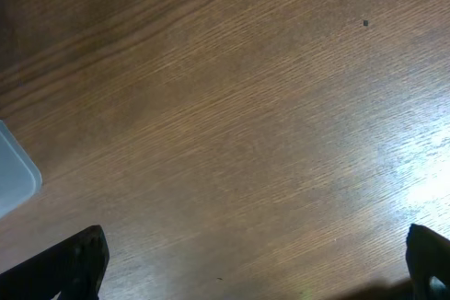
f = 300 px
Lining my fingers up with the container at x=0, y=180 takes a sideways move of 238 mm left.
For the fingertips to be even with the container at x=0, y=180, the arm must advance 163 mm.
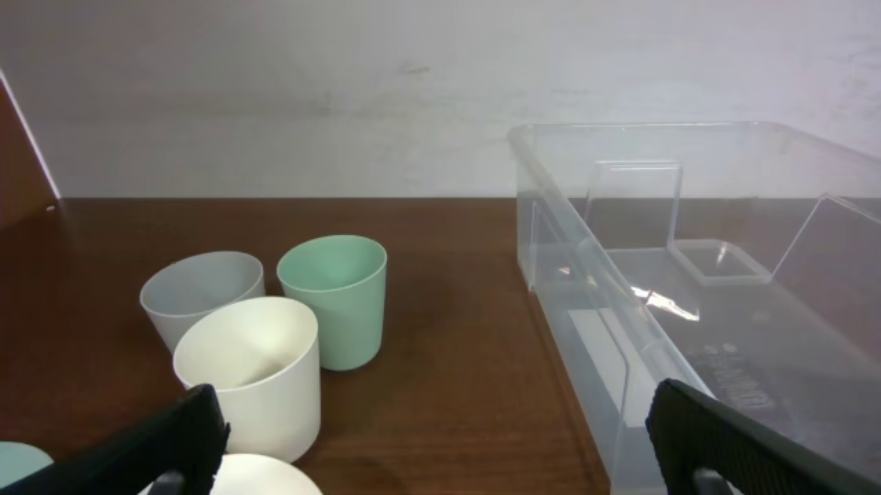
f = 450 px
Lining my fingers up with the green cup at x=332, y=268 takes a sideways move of 86 mm left.
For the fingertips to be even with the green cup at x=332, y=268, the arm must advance 241 mm.
